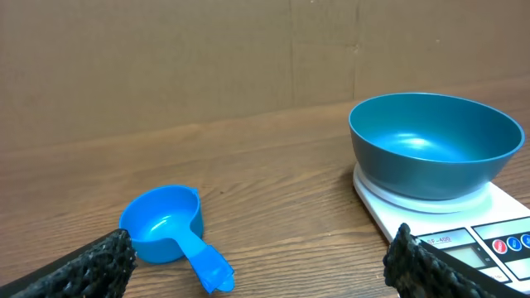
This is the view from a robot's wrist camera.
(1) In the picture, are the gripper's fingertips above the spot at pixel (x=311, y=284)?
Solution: yes
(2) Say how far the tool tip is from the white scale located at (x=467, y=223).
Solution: 27.2 cm
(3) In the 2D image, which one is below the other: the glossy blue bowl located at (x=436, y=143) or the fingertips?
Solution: the fingertips
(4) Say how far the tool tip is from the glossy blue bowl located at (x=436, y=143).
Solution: 34.8 cm
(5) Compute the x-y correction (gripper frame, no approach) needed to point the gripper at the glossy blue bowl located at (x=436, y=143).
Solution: 22.6 cm right / 7.7 cm down
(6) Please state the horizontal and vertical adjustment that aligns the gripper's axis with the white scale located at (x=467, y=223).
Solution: 20.5 cm right / 11.4 cm down
